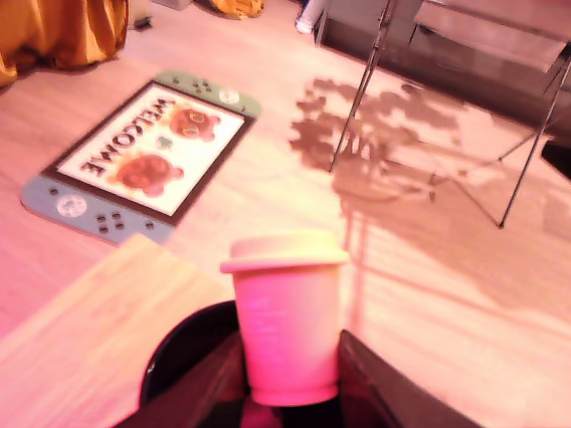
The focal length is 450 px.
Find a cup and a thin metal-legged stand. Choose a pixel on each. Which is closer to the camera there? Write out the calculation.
Cup: at (284, 271), depth ≈ 11.1 cm
Thin metal-legged stand: at (381, 37), depth ≈ 143.6 cm
Depths: 11.1 < 143.6
Closer: cup
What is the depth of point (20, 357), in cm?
25.7
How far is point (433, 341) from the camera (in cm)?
121.3
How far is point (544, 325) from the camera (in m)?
1.317
